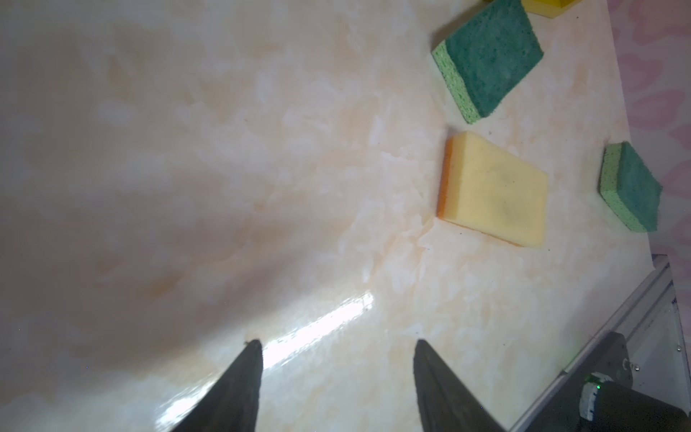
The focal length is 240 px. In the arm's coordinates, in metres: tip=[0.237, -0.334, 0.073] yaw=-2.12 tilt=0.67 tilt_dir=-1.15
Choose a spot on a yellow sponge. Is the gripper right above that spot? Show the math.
Yellow sponge: at (493, 194)
Where the gripper would land: (292, 309)
Gap right in the picture ≈ 0.162 m
Gap up in the picture ≈ 0.074 m
Picture right, in the arm's axes = (cos(yaw), sin(yaw)) = (cos(-2.12), sin(-2.12)) = (-0.522, -0.853)
Picture up, in the arm's axes = (-sin(yaw), cos(yaw)) = (0.853, -0.522)
Move = gap right * picture right + gap up * picture up = 0.162 * (-0.522, -0.853) + 0.074 * (0.853, -0.522) = (-0.021, -0.177) m
Goal = tip + move = (0.237, -0.334) + (-0.021, -0.177) = (0.216, -0.511) m
Length of the move = sqrt((-0.021)^2 + (-0.177)^2) = 0.178 m
Lined up (within 0.02 m)? 0.178 >= 0.02, so no
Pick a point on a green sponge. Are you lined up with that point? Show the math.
Green sponge: at (486, 57)
Where the gripper would land: (292, 309)
Gap right in the picture ≈ 0.161 m
Gap up in the picture ≈ 0.184 m
Picture right, in the arm's axes = (cos(yaw), sin(yaw)) = (cos(-2.12), sin(-2.12)) = (-0.522, -0.853)
Picture up, in the arm's axes = (-sin(yaw), cos(yaw)) = (0.853, -0.522)
Move = gap right * picture right + gap up * picture up = 0.161 * (-0.522, -0.853) + 0.184 * (0.853, -0.522) = (0.073, -0.233) m
Goal = tip + move = (0.237, -0.334) + (0.073, -0.233) = (0.310, -0.567) m
Length of the move = sqrt(0.073^2 + (-0.233)^2) = 0.244 m
Lined up (within 0.02 m)? 0.244 >= 0.02, so no
